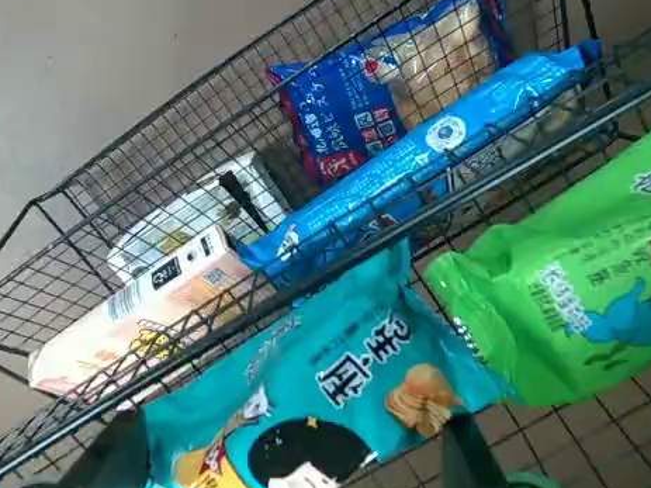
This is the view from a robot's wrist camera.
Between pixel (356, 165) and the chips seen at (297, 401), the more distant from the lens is pixel (356, 165).
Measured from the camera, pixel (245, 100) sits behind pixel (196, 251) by 16.1 cm.
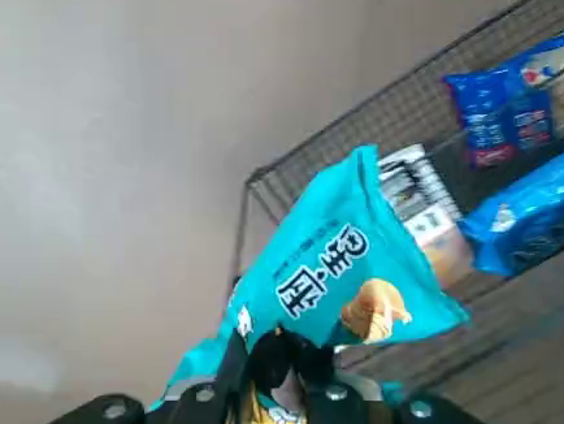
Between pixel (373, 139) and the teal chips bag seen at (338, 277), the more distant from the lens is pixel (373, 139).
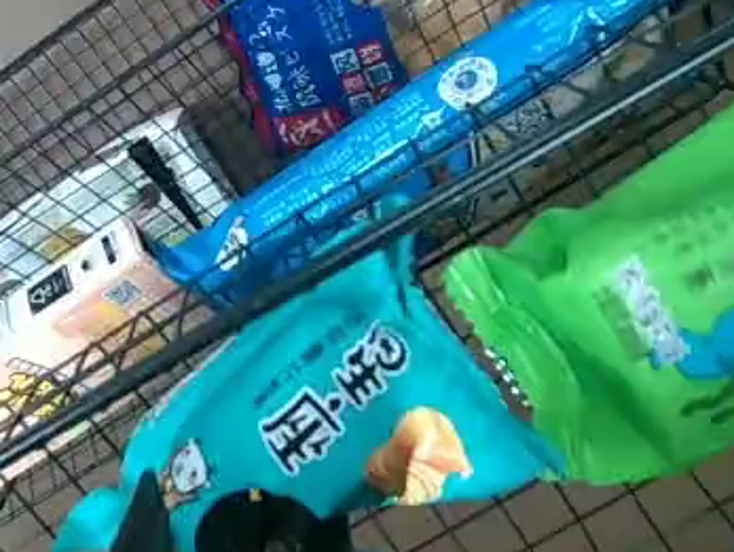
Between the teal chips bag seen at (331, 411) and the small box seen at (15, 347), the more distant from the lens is the small box.
